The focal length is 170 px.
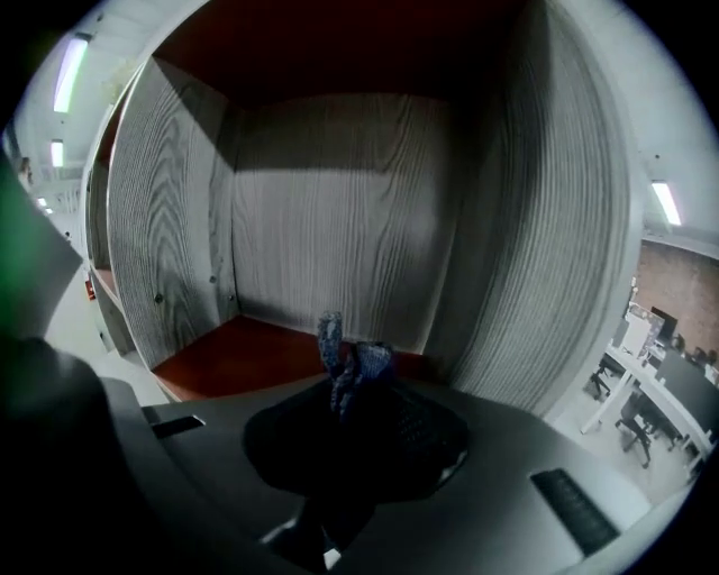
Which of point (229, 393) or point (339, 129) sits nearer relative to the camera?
point (229, 393)

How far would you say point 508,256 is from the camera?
0.207 ft

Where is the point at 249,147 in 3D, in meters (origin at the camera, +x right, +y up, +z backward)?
(-0.125, 0.157, -0.138)

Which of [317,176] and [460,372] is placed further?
[317,176]

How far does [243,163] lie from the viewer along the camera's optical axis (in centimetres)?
14.5

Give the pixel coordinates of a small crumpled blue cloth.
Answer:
(375,361)

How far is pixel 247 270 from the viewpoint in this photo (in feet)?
0.625

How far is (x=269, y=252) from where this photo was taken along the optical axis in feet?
0.587

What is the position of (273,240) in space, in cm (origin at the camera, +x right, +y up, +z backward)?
(-9.7, 5.2, -17.3)

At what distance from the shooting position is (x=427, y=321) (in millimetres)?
174

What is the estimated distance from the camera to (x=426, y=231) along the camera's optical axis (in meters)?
0.146

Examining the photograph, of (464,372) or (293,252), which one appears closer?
(464,372)

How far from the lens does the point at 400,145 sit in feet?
0.401

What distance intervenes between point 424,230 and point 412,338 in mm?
117

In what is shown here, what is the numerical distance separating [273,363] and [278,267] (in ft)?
0.340

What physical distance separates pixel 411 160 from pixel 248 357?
236mm

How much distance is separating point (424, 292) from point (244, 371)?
184mm

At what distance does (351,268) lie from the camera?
0.171m
